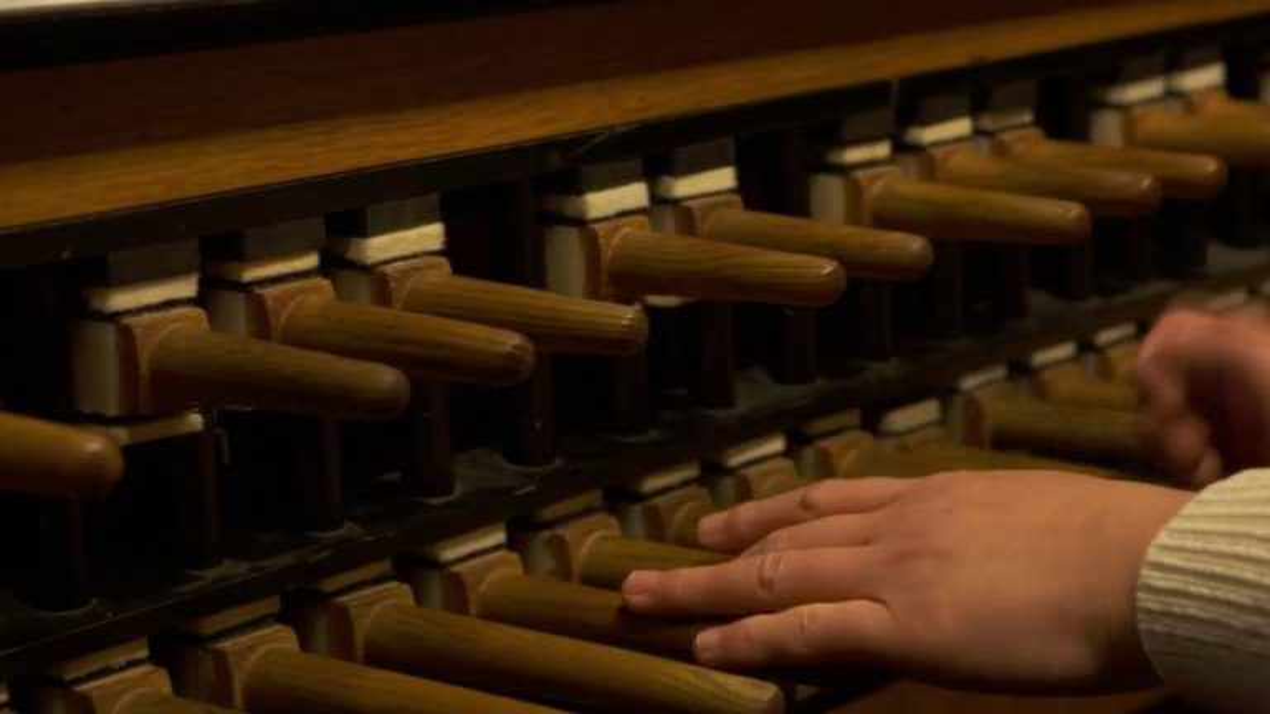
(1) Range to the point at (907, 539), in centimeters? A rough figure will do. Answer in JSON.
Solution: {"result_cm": 105}
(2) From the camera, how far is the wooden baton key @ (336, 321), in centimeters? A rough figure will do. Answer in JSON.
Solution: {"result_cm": 104}
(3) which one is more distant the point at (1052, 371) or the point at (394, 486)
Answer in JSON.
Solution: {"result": "point at (1052, 371)"}
